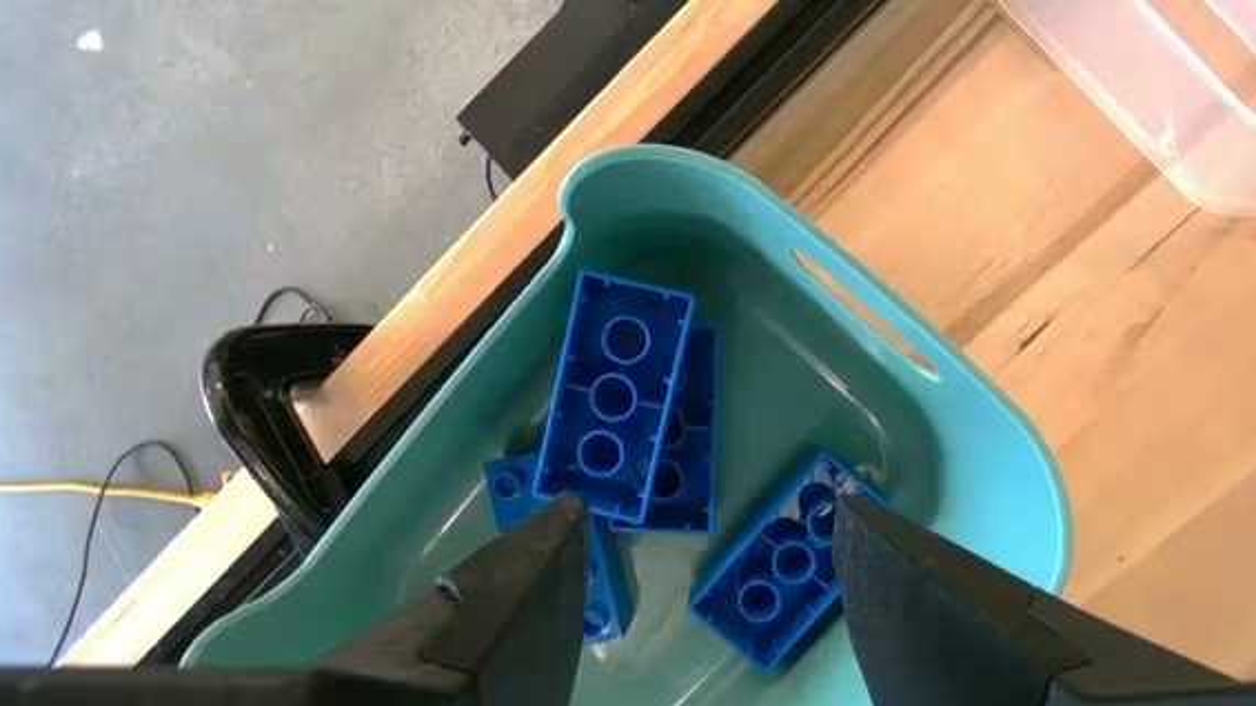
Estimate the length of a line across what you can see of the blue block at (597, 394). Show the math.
Physical span: about 3.1 cm
Edges: (556, 385), (669, 410)
Span in pixels = sqrt((669 - 556)^2 + (410 - 385)^2) = 116 px
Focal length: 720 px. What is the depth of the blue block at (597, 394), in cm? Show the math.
Distance from the camera = focal length * physical span / span in pixels = 720 * 3.1 / 116 = 19.2 cm
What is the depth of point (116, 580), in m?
1.254
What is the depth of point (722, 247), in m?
0.213
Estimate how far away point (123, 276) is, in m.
1.202
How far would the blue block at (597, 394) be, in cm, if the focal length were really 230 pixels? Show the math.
Distance from the camera = focal length * physical span / span in pixels = 230 * 3.1 / 116 = 6.1 cm
